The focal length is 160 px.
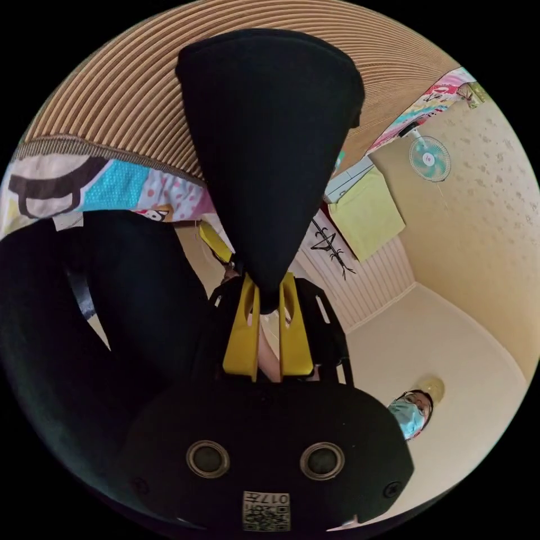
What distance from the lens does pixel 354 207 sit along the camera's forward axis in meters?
1.677

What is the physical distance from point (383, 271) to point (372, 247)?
0.569 m

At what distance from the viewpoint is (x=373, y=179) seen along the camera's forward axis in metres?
1.486

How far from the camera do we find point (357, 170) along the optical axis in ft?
4.842

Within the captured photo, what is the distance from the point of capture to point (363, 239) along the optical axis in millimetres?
1845

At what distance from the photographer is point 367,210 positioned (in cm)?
168.1

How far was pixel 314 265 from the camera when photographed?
7.158 ft

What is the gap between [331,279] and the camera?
223.5cm

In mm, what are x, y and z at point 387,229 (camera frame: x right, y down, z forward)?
(1573, -626, 1761)

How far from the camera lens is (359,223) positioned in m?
1.760

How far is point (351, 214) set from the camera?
67.46 inches

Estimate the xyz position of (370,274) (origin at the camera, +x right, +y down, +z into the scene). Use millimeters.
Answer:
(1506, -9, 2155)

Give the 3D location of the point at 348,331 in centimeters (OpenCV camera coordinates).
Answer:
(132.3, 96.0, 246.0)
